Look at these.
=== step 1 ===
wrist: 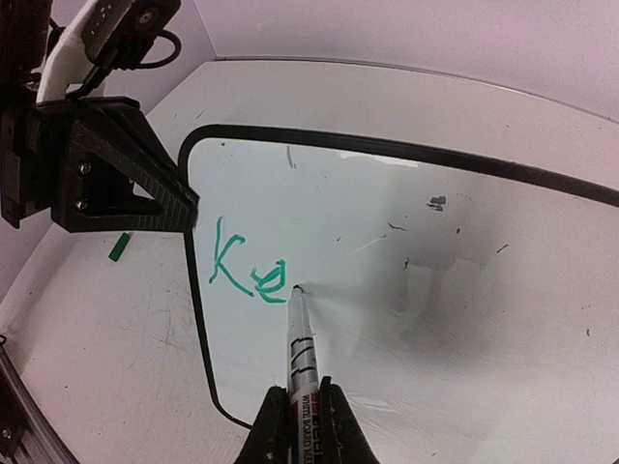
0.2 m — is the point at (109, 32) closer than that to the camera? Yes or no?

yes

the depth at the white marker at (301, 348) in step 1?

0.110 m

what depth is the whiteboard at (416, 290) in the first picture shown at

0.127 m

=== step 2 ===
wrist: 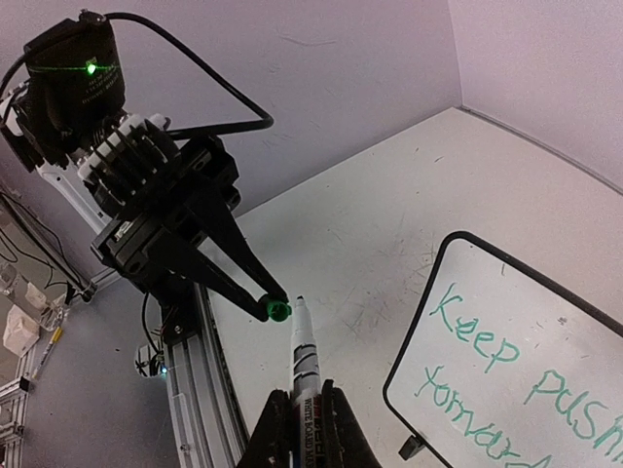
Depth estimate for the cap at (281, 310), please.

0.189 m

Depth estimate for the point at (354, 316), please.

0.451 m

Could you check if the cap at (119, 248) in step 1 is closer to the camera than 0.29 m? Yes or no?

no

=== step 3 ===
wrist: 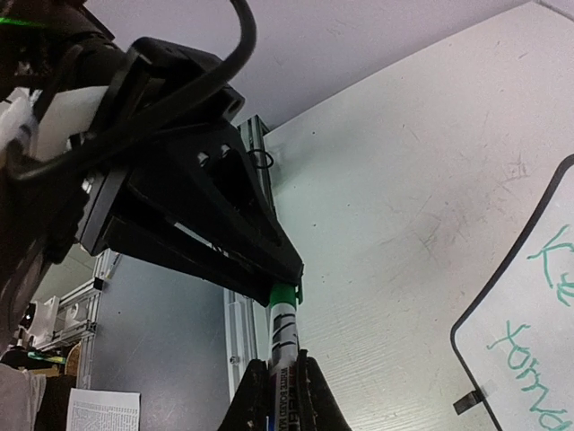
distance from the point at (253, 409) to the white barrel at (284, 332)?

0.041 m

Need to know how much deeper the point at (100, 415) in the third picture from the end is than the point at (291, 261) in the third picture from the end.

0.125 m

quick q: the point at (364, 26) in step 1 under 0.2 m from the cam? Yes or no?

no

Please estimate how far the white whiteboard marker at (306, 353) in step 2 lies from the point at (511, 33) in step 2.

0.728 m

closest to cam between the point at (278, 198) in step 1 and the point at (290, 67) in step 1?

the point at (278, 198) in step 1

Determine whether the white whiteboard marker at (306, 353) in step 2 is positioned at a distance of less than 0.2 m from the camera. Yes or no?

yes

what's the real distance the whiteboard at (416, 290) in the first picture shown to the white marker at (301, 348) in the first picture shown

0.052 m

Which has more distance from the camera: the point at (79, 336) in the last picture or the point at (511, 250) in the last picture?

the point at (79, 336) in the last picture

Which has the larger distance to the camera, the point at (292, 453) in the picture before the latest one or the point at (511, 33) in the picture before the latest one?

the point at (511, 33) in the picture before the latest one

